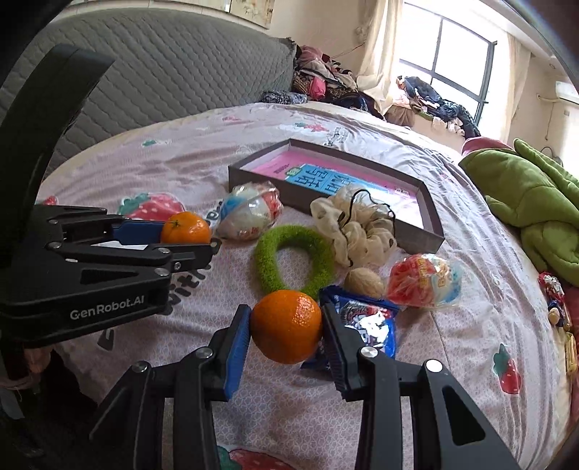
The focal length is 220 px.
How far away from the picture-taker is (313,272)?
0.187m

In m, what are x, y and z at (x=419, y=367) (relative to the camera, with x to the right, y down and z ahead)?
(0.051, 0.044, 0.066)

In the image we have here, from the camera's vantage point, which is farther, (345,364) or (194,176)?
(194,176)

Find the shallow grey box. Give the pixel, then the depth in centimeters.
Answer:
[420,238], 23.2 centimeters

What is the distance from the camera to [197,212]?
24.3 centimetres

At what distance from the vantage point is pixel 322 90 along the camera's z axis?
1481mm

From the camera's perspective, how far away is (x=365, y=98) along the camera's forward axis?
5.852 feet

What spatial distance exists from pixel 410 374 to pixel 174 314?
15.3cm

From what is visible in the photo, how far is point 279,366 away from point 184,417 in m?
0.097

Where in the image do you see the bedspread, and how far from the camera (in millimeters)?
(469, 325), 162 millimeters

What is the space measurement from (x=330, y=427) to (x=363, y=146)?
64.7cm

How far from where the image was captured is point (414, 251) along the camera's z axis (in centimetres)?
24.4

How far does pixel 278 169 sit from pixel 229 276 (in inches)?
9.62

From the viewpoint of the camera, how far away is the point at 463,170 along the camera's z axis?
2.008 ft

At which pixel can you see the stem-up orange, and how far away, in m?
(185, 227), 0.141 m

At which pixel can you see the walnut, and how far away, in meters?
[363,283], 0.163 meters

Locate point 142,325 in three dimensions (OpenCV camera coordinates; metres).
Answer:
(-0.105, 0.052, 0.129)

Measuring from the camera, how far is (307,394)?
118mm

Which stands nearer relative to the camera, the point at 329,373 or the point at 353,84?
the point at 329,373

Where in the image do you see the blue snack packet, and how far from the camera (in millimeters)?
(366,322), 143 millimeters

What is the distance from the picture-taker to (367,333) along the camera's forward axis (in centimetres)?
13.8

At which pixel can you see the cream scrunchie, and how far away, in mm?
[354, 227], 183 mm

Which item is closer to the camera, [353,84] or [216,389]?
[216,389]
